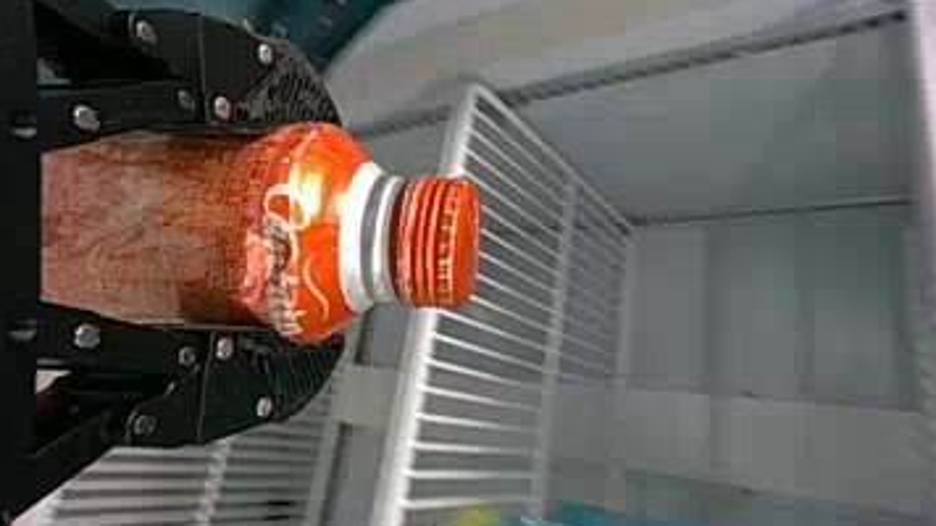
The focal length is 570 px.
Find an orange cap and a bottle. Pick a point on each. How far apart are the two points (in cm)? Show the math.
Orange cap: at (437, 211), depth ≈ 15.4 cm
Bottle: at (209, 230), depth ≈ 14.1 cm
Gap across the image ≈ 5.5 cm
Depth gap = 15.4 - 14.1 = 1.3 cm
Distance = √(gap across the image² + depth gap²) = √(5.5² + 1.3²) = 5.7 cm
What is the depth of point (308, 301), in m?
0.148
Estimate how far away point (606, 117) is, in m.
0.465
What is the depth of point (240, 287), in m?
0.140
